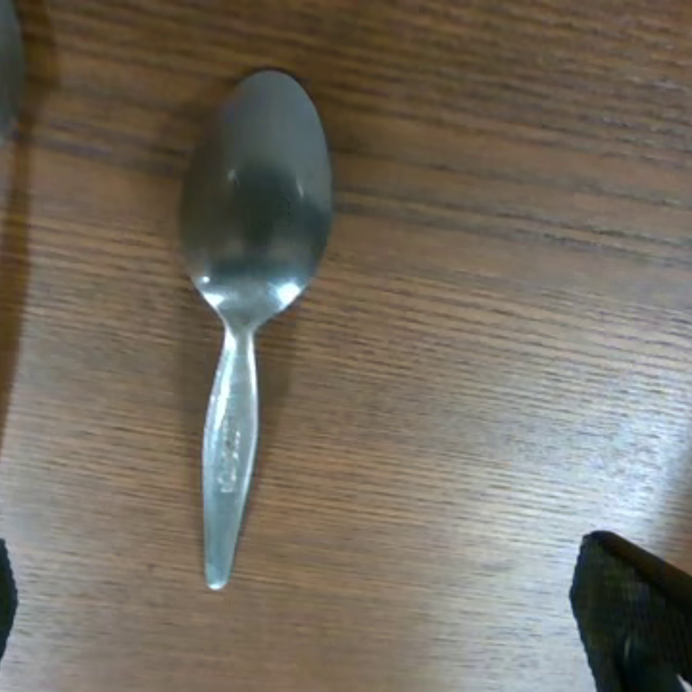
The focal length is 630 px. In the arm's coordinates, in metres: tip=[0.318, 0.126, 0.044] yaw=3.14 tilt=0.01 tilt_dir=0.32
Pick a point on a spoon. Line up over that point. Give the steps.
Spoon: at (254, 198)
Where the gripper would land: (297, 385)
Offset right in the picture ≈ -0.008 m
Offset up in the picture ≈ 0.046 m
Picture right, in the arm's axes = (cos(yaw), sin(yaw)) = (cos(3.14), sin(3.14)) = (-1.000, 0.002)
Picture up, in the arm's axes = (-sin(yaw), cos(yaw)) = (-0.002, -1.000)
Move = offset right × picture right + offset up × picture up = -0.008 × (-1.000, 0.002) + 0.046 × (-0.002, -1.000) = (0.008, -0.046) m
Target = tip + move = (0.318, 0.126) + (0.008, -0.046) = (0.326, 0.080) m
Distance to move = √(0.008² + (-0.046)²) = 0.047 m
Lined up to begin with (within 0.02 m)? 0.047 ≥ 0.02, so no
